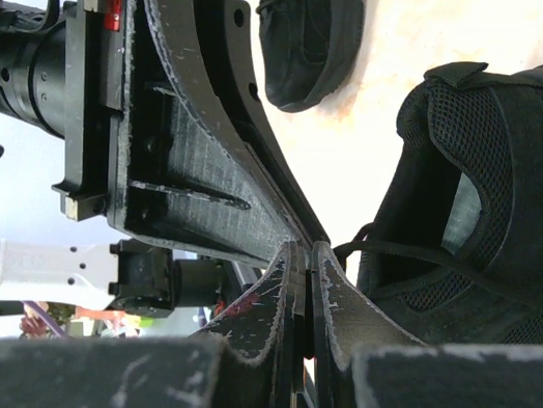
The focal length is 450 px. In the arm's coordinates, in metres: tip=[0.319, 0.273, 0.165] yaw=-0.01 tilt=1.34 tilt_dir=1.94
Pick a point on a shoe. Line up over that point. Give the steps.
Shoe: at (309, 8)
Spot straight below the gripper: (424, 259)
Gap right in the picture ~ -0.150 m
Gap up in the picture ~ 0.227 m
Picture right, in the arm's axes = (cos(yaw), sin(yaw)) = (cos(-0.01), sin(-0.01)) = (1.000, -0.010)
Picture up, in the arm's axes = (-sin(yaw), cos(yaw)) = (0.010, 1.000)
Move = gap right * picture right + gap up * picture up = -0.150 * (1.000, -0.010) + 0.227 * (0.010, 1.000) = (-0.148, 0.229) m
Target = tip + move = (0.319, 0.273) + (-0.148, 0.229) = (0.171, 0.502) m
Distance to move = sqrt((-0.148)**2 + 0.229**2) = 0.273 m
Lined up already (within 0.02 m)? 0.273 >= 0.02, so no
